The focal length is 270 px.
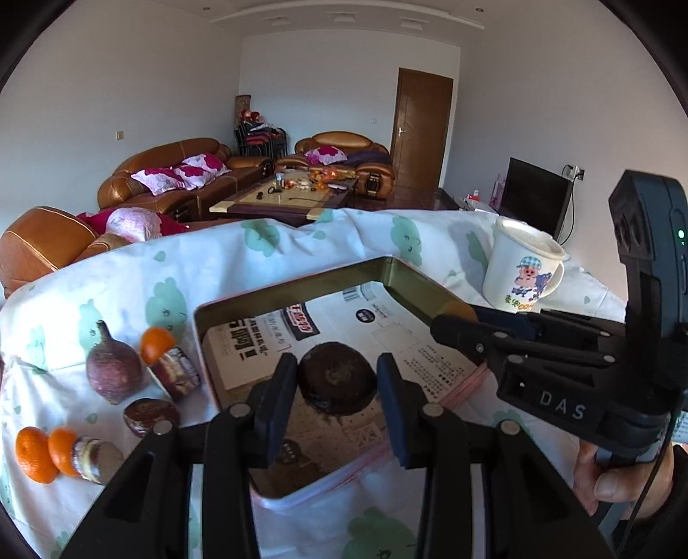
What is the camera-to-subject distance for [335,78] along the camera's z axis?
10.254 feet

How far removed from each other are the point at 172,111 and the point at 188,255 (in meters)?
3.386

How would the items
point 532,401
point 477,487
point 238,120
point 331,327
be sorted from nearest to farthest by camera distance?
point 532,401 < point 477,487 < point 331,327 < point 238,120

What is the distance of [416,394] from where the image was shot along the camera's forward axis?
0.084 m

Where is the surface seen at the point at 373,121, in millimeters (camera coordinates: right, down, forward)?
(592, -2748, 3498)

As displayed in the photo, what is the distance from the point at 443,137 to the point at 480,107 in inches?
44.71

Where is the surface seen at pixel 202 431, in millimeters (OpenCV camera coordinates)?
(-43, 44, 69)

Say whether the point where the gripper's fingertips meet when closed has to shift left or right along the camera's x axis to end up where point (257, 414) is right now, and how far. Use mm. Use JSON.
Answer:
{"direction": "left", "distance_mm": 24}

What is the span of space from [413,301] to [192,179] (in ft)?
8.349

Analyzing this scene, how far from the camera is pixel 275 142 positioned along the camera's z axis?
347.4 centimetres

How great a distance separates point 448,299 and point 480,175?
3.277m

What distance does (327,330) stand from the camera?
0.236 metres

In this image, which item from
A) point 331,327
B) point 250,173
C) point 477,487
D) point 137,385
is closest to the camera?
point 477,487

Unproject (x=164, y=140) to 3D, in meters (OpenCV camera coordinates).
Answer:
(-1.994, -1.781, 2.182)

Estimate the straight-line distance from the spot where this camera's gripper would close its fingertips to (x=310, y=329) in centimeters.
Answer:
10.6

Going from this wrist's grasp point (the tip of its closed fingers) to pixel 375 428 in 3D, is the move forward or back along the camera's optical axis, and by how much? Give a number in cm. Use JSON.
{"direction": "forward", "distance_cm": 3.1}

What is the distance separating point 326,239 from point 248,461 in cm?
23.4

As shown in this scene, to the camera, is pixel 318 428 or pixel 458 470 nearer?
pixel 458 470

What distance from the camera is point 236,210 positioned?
4.739 feet

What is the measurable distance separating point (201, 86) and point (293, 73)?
151.6 cm

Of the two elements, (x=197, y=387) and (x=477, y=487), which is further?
(x=197, y=387)

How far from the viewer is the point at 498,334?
0.114 m

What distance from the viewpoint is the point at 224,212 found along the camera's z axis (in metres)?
1.446

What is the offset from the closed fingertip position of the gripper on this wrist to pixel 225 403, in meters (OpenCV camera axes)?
(-0.078, 0.043, 0.034)

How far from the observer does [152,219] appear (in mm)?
1024

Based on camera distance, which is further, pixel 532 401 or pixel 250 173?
pixel 250 173

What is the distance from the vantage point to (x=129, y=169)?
1.653 m
